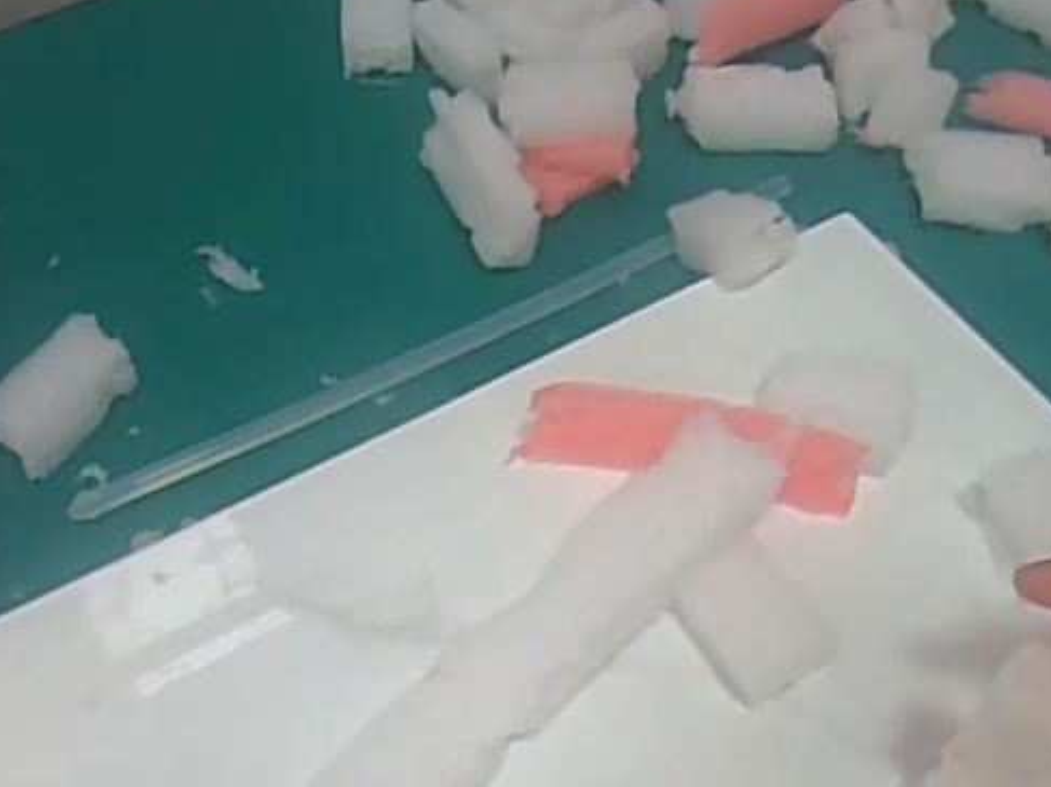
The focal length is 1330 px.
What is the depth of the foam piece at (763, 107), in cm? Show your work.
Edges: (667, 107), (838, 108)
Real span ≈ 6.4 cm
Span in the image = sqrt((838 - 667)^2 + (108 - 107)^2) = 171 px
Distance = focal length * real span / span in the image = 1330 * 6.4 / 171 = 49.8 cm
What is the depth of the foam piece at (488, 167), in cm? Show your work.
Edges: (428, 91), (530, 260)
Real span ≈ 6.9 cm
Span in the image = sqrt((530 - 428)^2 + (260 - 91)^2) = 197 px
Distance = focal length * real span / span in the image = 1330 * 6.9 / 197 = 46.6 cm
